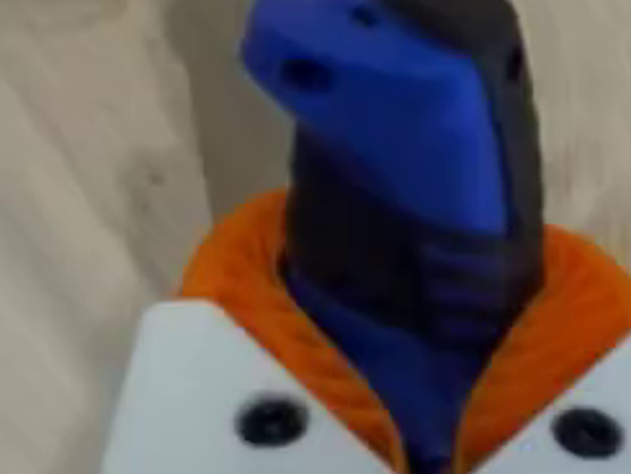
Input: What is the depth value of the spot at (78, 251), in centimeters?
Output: 32.2 centimeters
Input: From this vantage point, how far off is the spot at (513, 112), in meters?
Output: 0.153 meters
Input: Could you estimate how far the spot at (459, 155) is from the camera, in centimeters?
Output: 15.1 centimeters
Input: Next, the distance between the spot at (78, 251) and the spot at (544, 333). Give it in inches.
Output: 7.8 inches
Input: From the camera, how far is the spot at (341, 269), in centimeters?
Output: 16.9 centimeters
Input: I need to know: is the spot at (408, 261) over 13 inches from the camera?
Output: no
